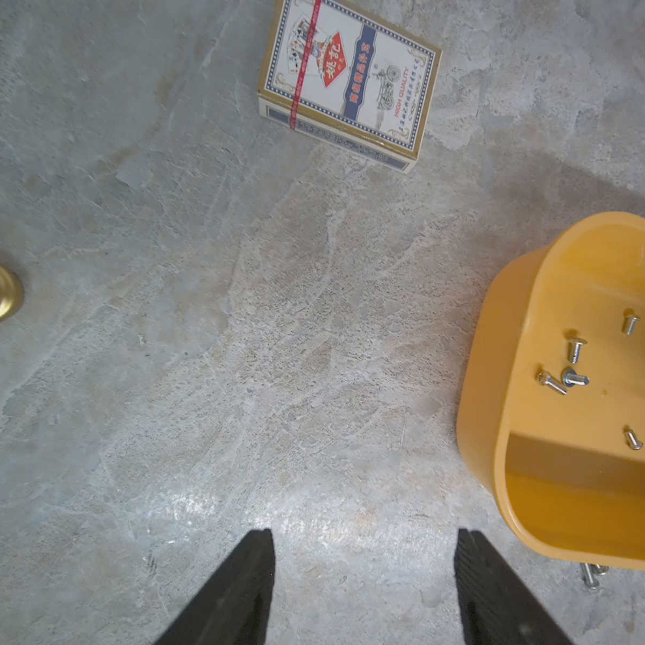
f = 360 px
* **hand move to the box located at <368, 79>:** right 0 millimeters, up 116 millimeters, forward 161 millimeters
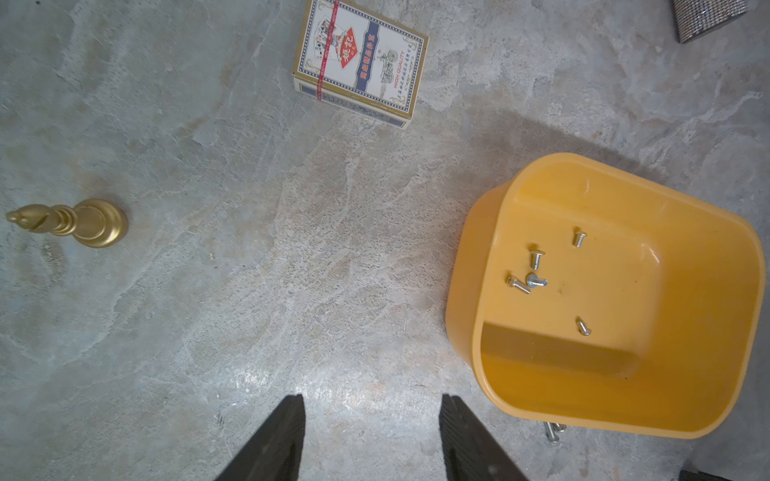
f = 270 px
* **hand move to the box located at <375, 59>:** right 0 millimeters, up 116 millimeters, forward 164 millimeters
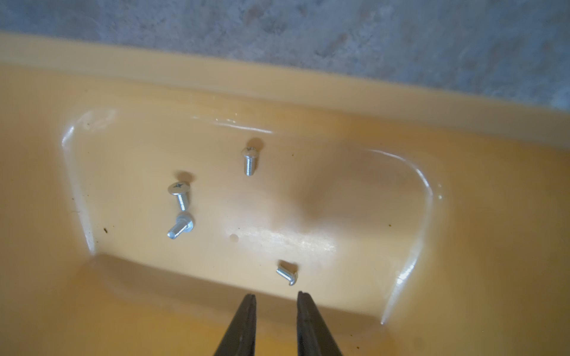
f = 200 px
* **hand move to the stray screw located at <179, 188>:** left 60 millimeters, up 34 millimeters, forward 45 millimeters
